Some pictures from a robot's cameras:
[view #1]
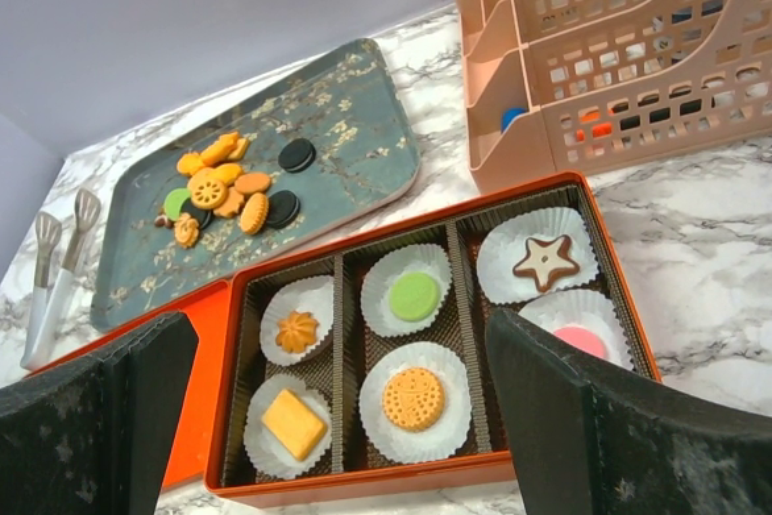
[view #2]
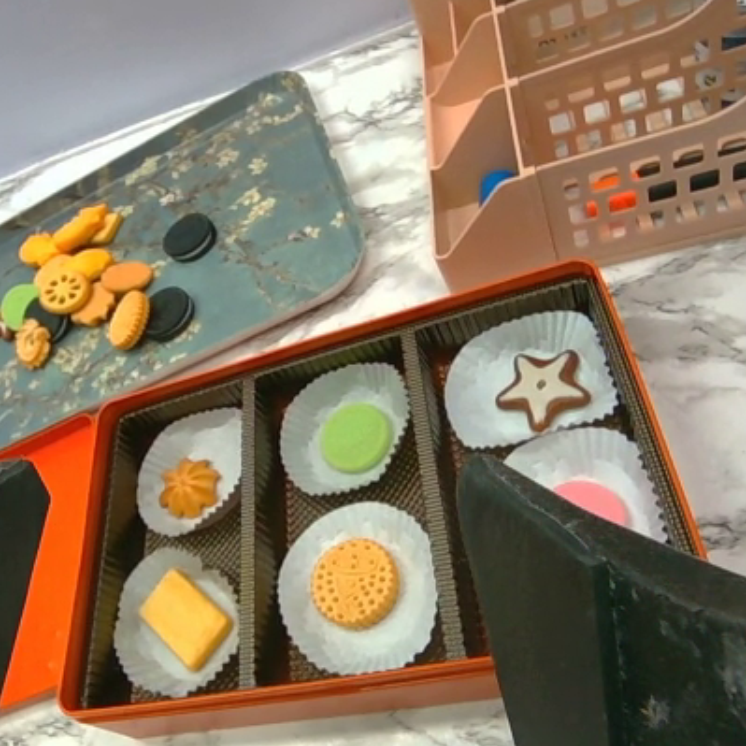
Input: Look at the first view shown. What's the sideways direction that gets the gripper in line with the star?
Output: right
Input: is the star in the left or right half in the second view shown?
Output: right
